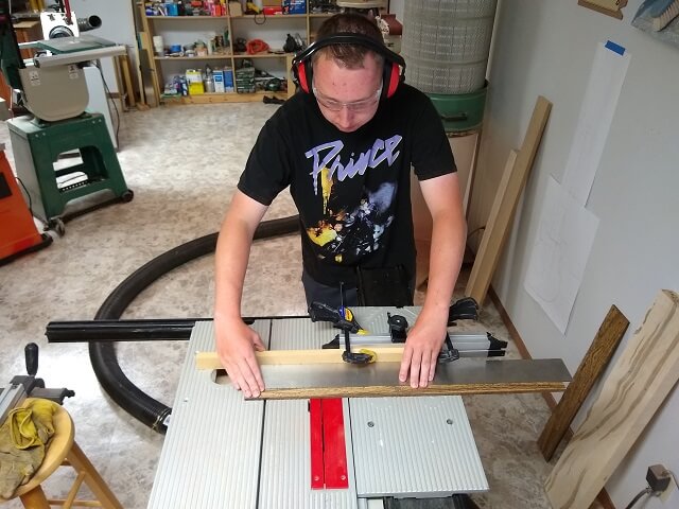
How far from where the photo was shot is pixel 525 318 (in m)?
2.27

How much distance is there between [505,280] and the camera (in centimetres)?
247

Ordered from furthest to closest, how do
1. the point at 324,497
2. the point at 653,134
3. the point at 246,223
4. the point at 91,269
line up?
1. the point at 91,269
2. the point at 653,134
3. the point at 246,223
4. the point at 324,497

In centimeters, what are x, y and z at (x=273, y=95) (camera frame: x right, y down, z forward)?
(-71, -169, 538)

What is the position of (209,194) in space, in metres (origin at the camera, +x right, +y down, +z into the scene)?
(-0.94, -0.43, 3.65)

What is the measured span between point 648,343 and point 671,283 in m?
0.17

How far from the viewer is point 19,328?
2463 millimetres

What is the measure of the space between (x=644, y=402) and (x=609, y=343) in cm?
26

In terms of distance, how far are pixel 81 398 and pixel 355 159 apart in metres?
1.66

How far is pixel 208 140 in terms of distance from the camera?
4.49 meters

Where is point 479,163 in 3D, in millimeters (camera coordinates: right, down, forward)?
(769, -500, 2777)

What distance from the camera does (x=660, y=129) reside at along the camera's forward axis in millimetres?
1382

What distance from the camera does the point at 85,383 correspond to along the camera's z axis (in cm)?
218

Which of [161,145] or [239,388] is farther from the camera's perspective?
[161,145]

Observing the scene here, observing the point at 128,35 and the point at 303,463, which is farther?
the point at 128,35

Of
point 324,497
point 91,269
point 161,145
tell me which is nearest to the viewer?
point 324,497

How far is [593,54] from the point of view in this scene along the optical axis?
1688mm

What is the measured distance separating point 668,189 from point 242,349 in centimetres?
119

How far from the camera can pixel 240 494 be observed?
0.84m

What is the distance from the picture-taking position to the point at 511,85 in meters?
2.32

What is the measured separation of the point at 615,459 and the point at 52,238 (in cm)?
316

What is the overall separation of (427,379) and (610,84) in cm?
121

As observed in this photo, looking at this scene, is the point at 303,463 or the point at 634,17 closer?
the point at 303,463
